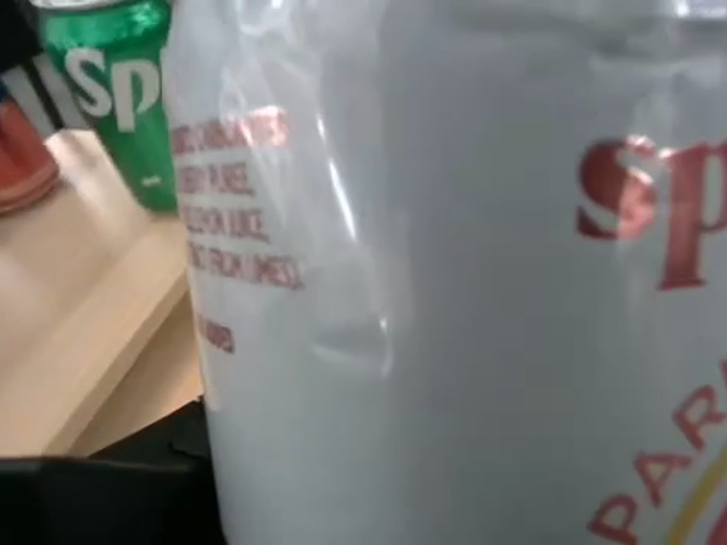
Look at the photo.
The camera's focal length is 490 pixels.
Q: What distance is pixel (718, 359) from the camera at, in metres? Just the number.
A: 0.047
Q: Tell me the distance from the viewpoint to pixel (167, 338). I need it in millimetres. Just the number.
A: 281
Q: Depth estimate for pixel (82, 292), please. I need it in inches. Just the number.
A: 11.5
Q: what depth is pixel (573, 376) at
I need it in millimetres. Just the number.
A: 46
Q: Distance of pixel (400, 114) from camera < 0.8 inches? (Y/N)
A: N
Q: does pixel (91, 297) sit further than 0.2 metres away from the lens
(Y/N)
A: Y
